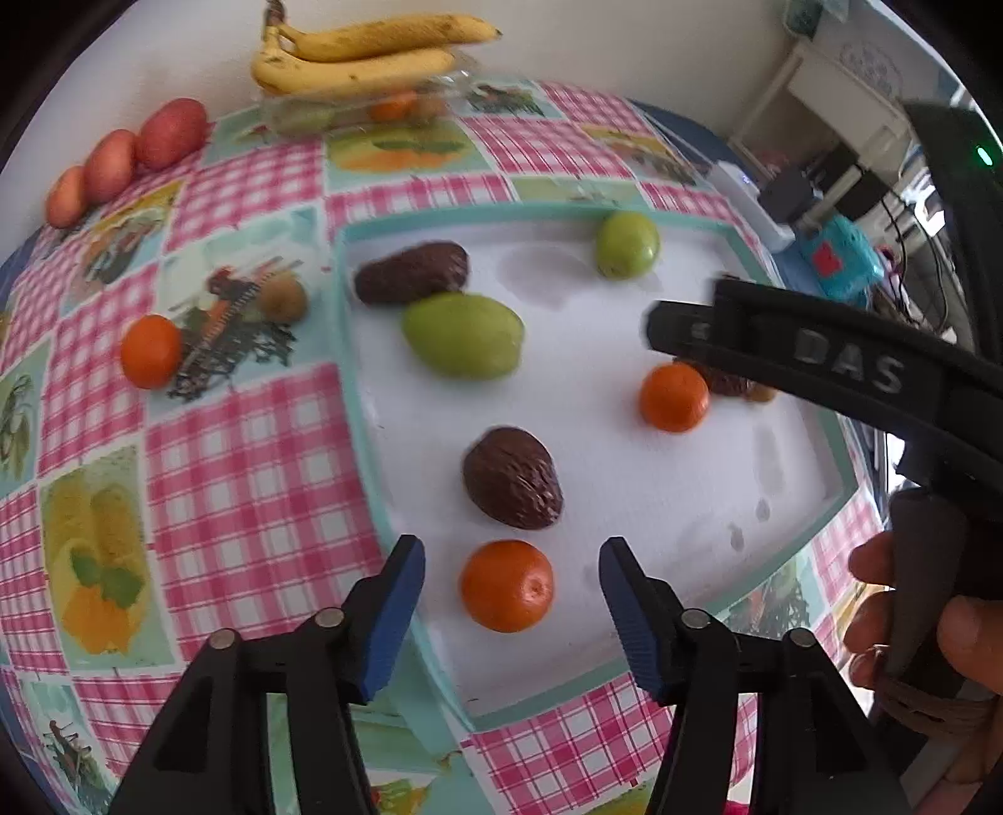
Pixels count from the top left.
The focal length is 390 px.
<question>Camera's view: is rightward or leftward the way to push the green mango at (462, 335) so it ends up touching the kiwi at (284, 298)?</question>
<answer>Leftward.</answer>
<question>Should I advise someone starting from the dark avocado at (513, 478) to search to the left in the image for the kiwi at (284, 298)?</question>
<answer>Yes.</answer>
